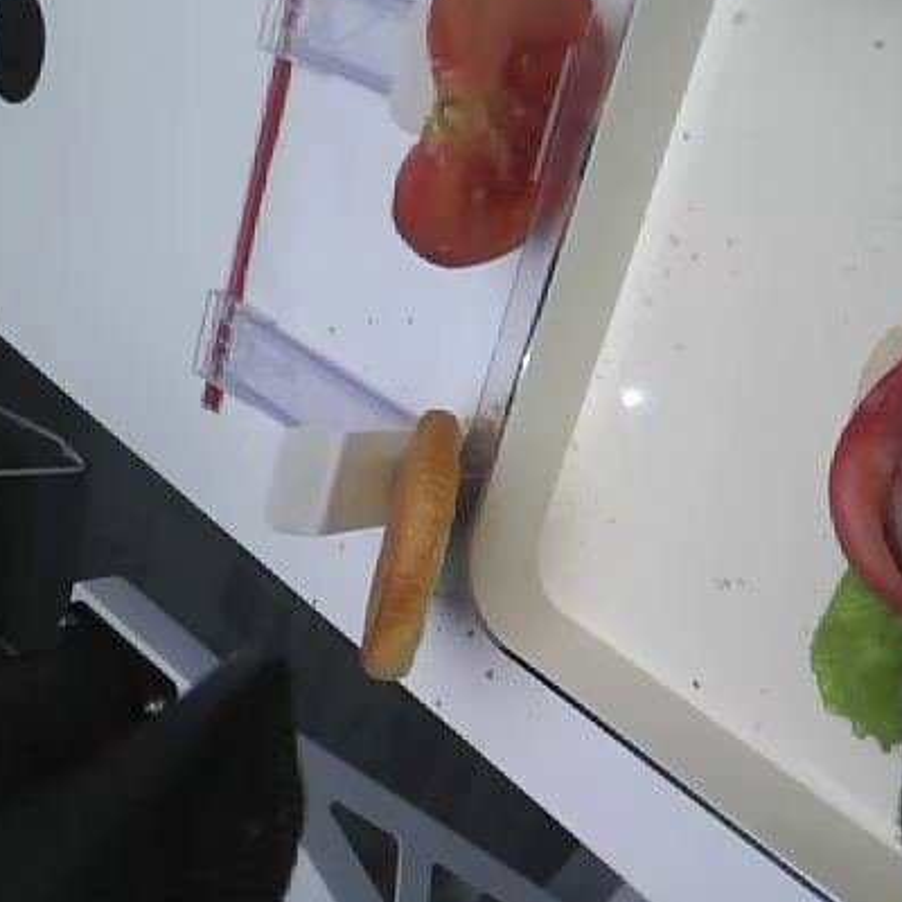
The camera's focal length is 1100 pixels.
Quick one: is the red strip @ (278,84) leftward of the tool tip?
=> yes
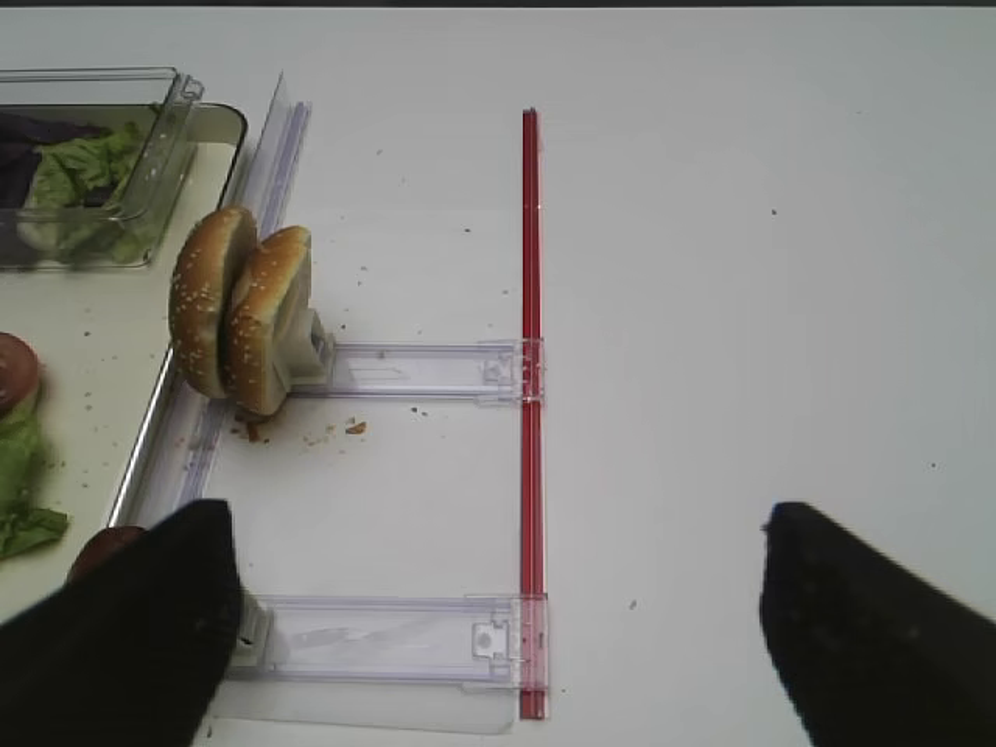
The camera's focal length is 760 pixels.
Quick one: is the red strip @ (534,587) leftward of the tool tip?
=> no
